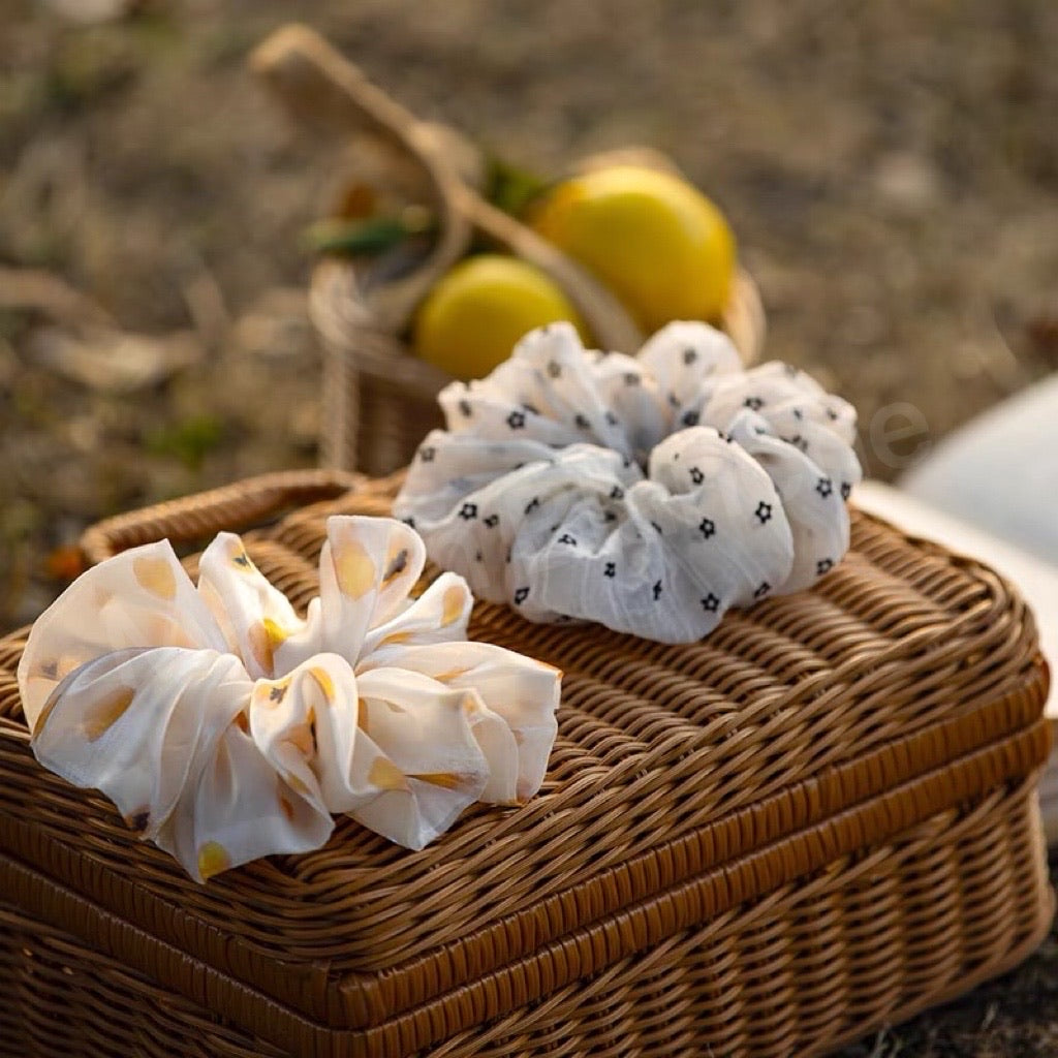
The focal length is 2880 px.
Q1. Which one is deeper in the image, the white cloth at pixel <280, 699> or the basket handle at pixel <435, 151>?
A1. the basket handle

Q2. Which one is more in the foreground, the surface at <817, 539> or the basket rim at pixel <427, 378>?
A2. the surface at <817, 539>

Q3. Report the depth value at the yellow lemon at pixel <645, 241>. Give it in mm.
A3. 1078 mm

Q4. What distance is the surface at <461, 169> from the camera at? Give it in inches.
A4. 44.8 in

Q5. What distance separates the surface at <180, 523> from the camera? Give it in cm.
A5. 90.5 cm

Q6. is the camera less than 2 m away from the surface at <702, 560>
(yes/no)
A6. yes

